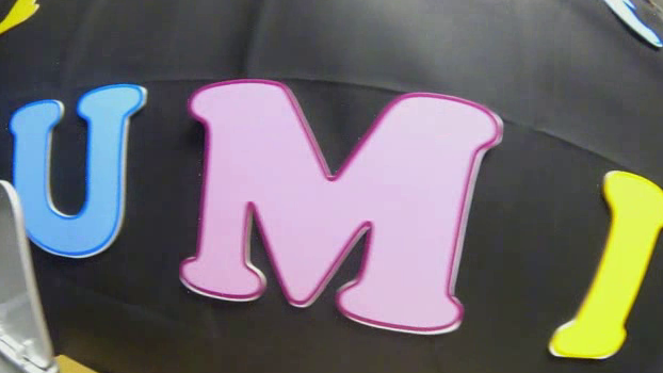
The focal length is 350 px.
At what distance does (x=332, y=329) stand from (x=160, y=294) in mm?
305

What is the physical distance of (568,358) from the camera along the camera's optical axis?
40.7cm

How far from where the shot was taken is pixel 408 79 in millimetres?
460

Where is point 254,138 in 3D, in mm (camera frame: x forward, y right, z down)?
(482, -108, -83)

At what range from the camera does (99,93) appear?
494 mm

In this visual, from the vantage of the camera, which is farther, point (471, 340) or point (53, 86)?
point (53, 86)

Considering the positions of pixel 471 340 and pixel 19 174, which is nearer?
pixel 471 340

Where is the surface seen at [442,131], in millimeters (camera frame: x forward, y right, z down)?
(451, 153, -92)

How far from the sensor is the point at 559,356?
1.345 feet

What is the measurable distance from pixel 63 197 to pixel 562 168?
86.5 cm

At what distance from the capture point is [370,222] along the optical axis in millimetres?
457

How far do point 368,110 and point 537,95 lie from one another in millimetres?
271

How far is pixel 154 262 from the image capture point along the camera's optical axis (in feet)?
1.648

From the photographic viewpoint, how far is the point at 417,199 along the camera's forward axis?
452mm

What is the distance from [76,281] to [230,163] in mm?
440

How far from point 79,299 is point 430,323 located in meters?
0.679

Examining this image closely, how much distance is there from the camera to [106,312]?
0.518 meters

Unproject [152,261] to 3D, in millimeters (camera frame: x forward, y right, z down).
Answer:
(503, -301, 132)

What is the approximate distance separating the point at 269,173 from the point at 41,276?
1.972ft

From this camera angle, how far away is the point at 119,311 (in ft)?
1.686
